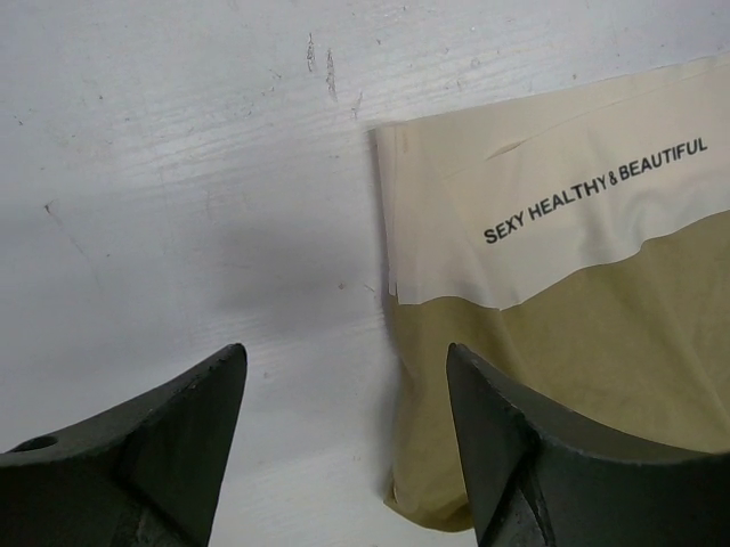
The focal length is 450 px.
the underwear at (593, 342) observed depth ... 9.3 inches
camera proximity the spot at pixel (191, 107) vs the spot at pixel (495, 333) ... The spot at pixel (191, 107)
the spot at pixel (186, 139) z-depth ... 7.1 inches
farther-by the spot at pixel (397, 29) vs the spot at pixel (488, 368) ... 2.6 inches
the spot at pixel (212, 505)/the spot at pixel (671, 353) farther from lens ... The spot at pixel (671, 353)
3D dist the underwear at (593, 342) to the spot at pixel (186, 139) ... 8.7 inches
